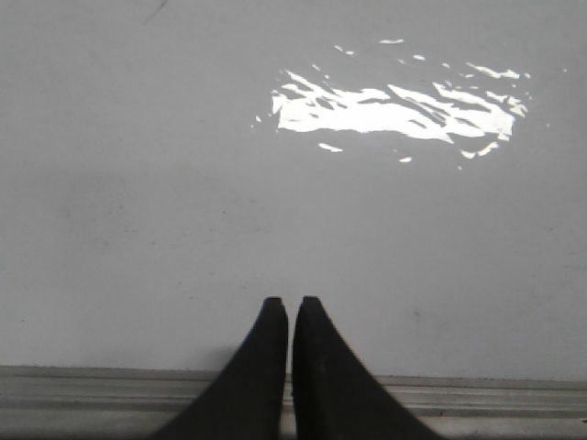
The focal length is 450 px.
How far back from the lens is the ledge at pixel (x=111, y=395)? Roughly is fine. 14 cm
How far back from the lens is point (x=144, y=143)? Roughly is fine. 16 cm
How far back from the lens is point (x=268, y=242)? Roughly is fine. 16 cm
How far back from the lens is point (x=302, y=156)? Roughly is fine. 17 cm
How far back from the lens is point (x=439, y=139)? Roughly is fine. 18 cm
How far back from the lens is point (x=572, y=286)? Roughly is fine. 18 cm
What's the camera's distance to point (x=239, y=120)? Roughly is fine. 17 cm
